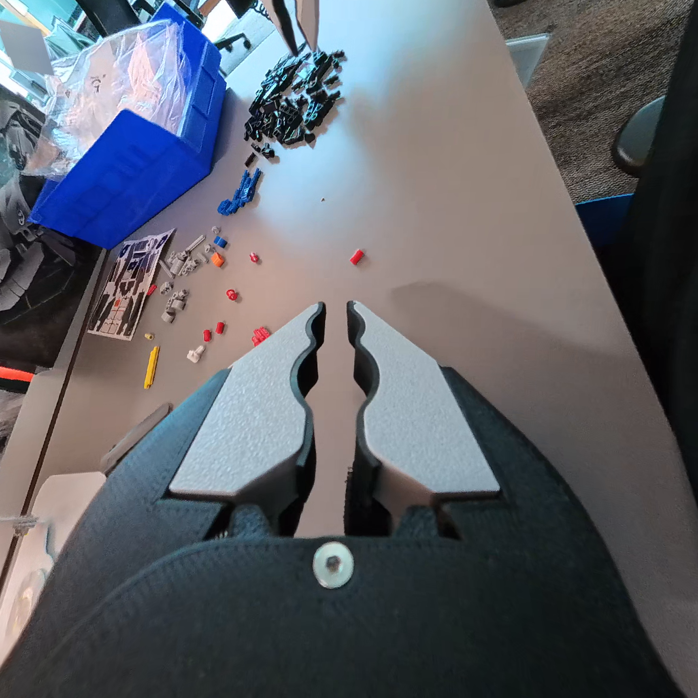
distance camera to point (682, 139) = 0.134 m
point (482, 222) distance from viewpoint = 0.179 m
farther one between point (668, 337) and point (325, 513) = point (325, 513)
